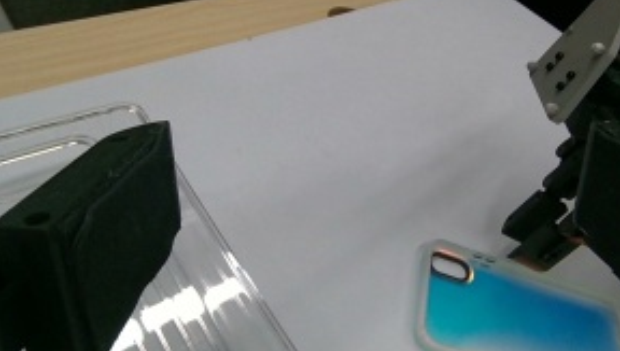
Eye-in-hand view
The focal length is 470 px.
[request] Next: the case @ 528,324 or point 113,248, which is closer to the camera?
[reply] point 113,248
[request] How much more distant than point 229,220 is point 457,201?
[reply] 2.0 inches
[request] For this image, determine the depth of point 483,186.
[reply] 14.3 inches
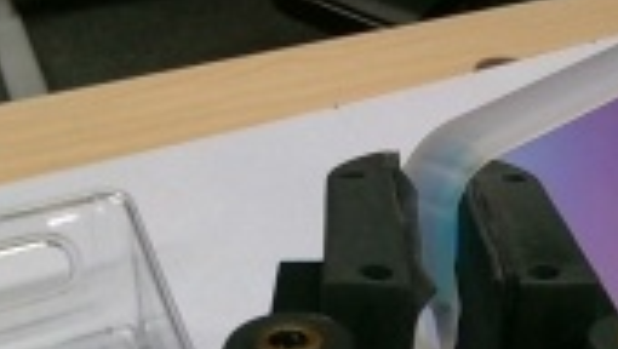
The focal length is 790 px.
[request] Next: point 5,303 or point 129,114, which is closer to the camera?
[reply] point 5,303
[request] How much more distant than point 543,310 is point 1,274?
[reply] 9.0 inches
[request] For this image, determine the depth of point 118,259.
[reply] 12.1 inches
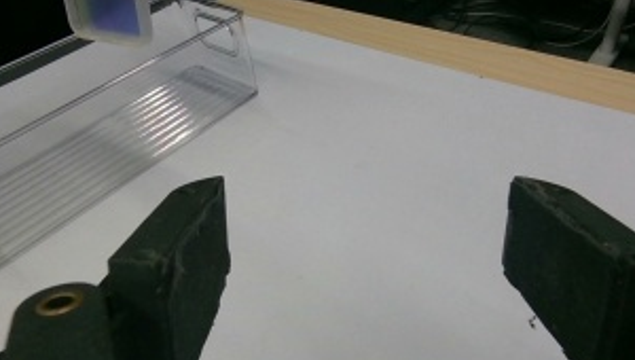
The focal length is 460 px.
[request] Next: the bin @ 49,155 or point 485,212, which is closer to the camera?
[reply] point 485,212
[request] How much more distant than point 284,22 is point 534,49?
[reply] 40.0 inches
[request] For this image, determine the depth of point 540,327.
[reply] 8.5 inches
